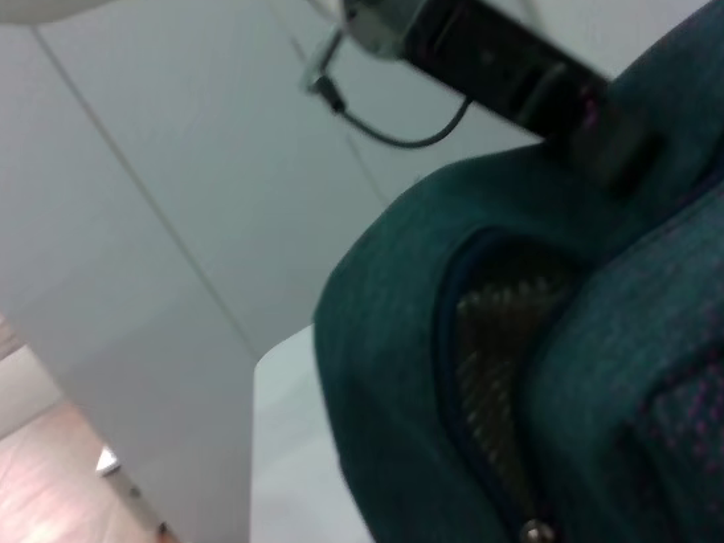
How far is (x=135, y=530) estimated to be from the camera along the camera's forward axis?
2.144 m

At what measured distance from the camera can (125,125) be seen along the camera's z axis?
138.0 cm

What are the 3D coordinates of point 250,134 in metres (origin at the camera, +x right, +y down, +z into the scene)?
(-0.195, -0.241, 1.402)

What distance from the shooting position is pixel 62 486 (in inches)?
102.47

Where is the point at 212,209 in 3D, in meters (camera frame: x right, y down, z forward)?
(-0.271, -0.112, 1.449)

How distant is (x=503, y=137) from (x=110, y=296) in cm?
77.8

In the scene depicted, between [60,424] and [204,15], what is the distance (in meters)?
2.248

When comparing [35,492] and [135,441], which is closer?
[135,441]

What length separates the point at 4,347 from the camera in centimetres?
453.6

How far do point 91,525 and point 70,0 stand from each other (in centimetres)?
214.3

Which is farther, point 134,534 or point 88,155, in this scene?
point 134,534

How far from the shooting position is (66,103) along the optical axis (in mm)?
1359

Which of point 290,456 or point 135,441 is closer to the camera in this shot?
point 290,456

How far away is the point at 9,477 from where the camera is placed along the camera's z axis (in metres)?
2.890

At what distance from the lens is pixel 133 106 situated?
1369 mm

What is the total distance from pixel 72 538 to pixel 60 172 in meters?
1.301

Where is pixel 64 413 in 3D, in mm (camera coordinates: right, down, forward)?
(-1179, 563, 3202)

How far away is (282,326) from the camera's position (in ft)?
5.075

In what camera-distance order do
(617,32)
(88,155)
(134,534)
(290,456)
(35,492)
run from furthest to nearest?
1. (35,492)
2. (134,534)
3. (88,155)
4. (617,32)
5. (290,456)

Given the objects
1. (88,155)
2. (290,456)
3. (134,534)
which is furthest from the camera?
(134,534)

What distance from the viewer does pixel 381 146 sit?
1.425 metres

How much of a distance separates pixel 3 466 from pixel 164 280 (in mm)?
1945

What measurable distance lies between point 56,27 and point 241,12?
0.989 ft
